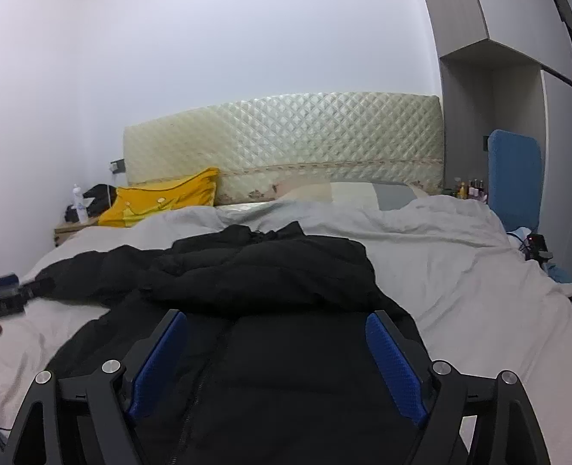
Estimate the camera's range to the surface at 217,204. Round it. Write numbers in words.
one hundred thirty centimetres

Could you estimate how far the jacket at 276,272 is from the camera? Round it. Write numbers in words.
forty-one centimetres

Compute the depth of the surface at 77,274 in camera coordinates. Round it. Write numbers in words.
forty-nine centimetres

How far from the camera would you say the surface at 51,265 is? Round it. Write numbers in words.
fifty-six centimetres

